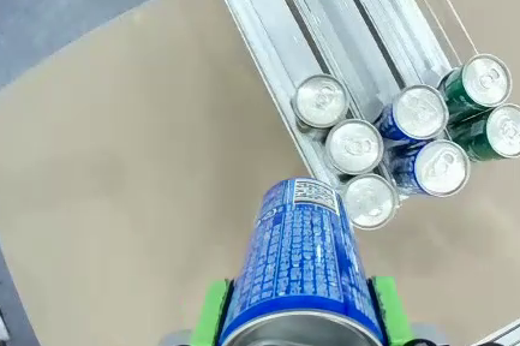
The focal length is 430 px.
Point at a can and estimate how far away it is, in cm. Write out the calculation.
Location: (300, 269)
Edge pixels: (227, 304), (375, 308)
Span in pixels = √((375 - 227)² + (308 - 304)²) = 148 px
Actual span ≈ 4.6 cm
Depth = focal length · actual span / span in pixels = 430 · 4.6 / 148 = 13.4 cm
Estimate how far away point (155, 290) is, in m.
0.52
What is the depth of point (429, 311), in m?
0.51
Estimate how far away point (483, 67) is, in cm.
38.5
